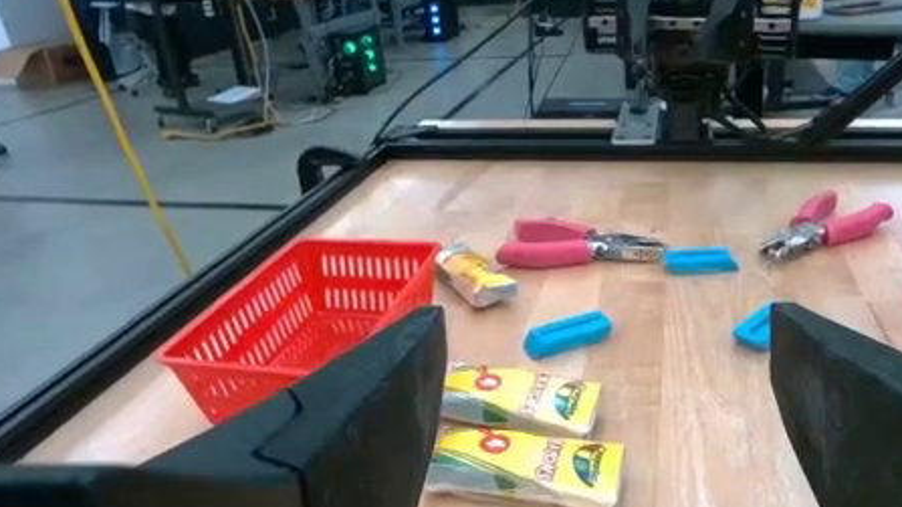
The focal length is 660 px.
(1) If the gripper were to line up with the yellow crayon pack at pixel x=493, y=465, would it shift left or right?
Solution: The yellow crayon pack at pixel x=493, y=465? left.
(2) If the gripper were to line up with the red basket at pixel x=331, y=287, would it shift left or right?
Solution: The red basket at pixel x=331, y=287? left.
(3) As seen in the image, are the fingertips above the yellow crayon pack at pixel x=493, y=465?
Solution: Yes.
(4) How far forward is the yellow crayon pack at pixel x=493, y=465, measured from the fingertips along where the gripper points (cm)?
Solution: 14.9 cm or so.
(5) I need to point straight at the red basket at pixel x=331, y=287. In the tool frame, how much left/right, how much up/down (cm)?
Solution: To line the gripper up with the red basket at pixel x=331, y=287 in its own frame, it should move 16.2 cm to the left and 15.3 cm down.
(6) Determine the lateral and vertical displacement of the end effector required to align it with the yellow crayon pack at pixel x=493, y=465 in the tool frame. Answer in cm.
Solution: It's 3.4 cm to the left and 15.8 cm down.
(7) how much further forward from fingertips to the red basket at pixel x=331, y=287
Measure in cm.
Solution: 32.3 cm in the pointing direction.
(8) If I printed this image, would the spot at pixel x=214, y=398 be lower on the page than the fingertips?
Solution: Yes.
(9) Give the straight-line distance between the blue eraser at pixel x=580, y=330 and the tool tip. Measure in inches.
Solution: Estimated at 12.6 in.
